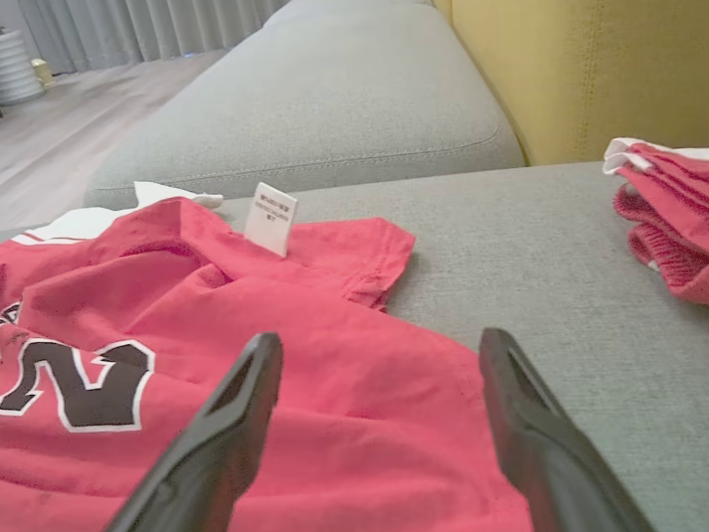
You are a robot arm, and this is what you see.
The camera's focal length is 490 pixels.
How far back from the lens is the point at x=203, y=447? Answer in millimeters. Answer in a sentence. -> The point at x=203, y=447 lies at roughly 77 mm from the camera.
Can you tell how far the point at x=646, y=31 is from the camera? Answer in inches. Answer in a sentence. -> The point at x=646, y=31 has a depth from the camera of 17 in.
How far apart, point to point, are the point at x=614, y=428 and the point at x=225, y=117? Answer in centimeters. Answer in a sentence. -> Measured in 3D, the distance from the point at x=614, y=428 to the point at x=225, y=117 is 62 cm.
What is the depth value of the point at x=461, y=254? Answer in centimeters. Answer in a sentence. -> Relative to the camera, the point at x=461, y=254 sits at a depth of 27 cm.
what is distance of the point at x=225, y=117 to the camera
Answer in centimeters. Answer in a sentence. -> The point at x=225, y=117 is at a depth of 67 cm.
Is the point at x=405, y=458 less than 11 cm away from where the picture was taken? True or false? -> false
